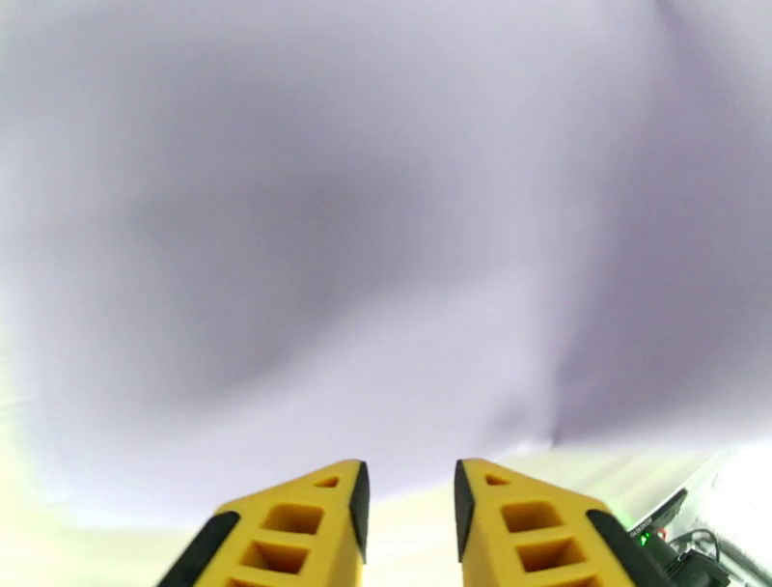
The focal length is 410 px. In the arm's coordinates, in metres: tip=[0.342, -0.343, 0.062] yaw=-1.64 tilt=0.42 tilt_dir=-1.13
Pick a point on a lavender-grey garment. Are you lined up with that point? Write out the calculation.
Lavender-grey garment: at (386, 223)
Going straight down, the gripper lands at: (352, 391)
Gap right in the picture ≈ 0.011 m
Gap up in the picture ≈ 0.056 m
Picture right, in the arm's axes = (cos(yaw), sin(yaw)) = (cos(-1.64), sin(-1.64)) = (-0.069, -0.998)
Picture up, in the arm's axes = (-sin(yaw), cos(yaw)) = (0.998, -0.069)
Move = gap right × picture right + gap up × picture up = 0.011 × (-0.069, -0.998) + 0.056 × (0.998, -0.069) = (0.055, -0.015) m
New position = tip + move = (0.342, -0.343) + (0.055, -0.015) = (0.397, -0.358) m
Length of the move = √(0.055² + (-0.015)²) = 0.057 m
Lined up (within 0.02 m)? 0.057 ≥ 0.02, so no
